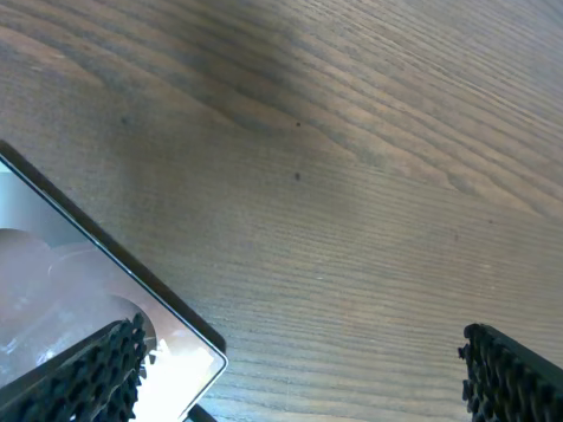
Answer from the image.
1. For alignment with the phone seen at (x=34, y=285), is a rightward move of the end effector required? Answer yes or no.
no
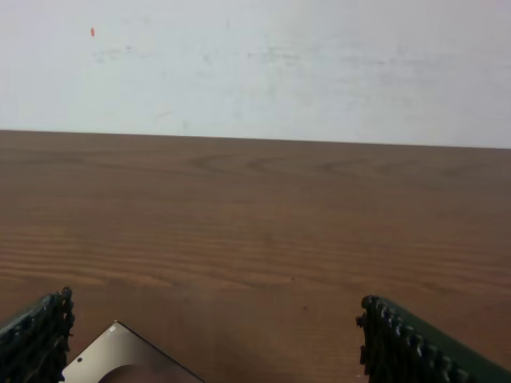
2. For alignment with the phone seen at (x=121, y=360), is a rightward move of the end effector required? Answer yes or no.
no
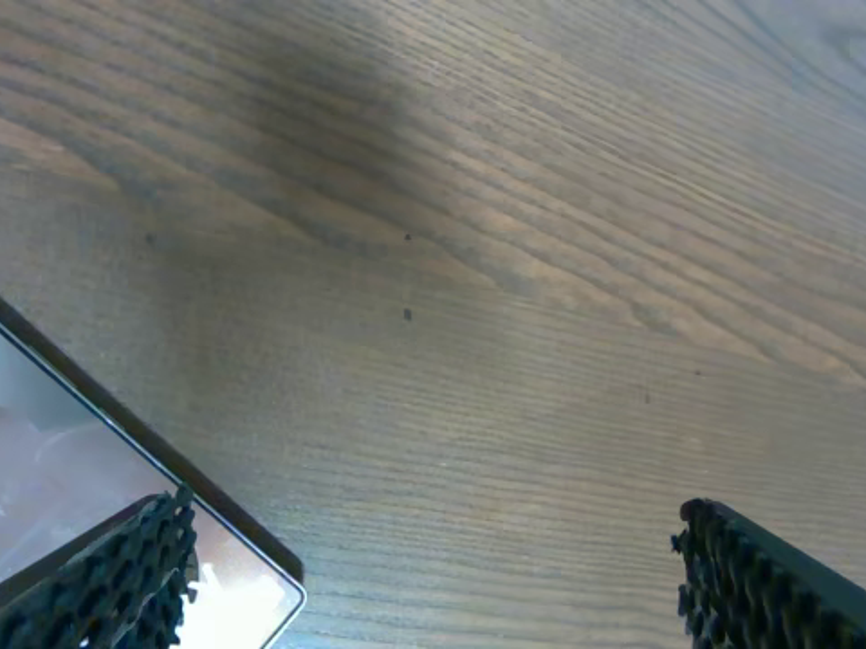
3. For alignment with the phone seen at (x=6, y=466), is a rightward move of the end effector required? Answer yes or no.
no
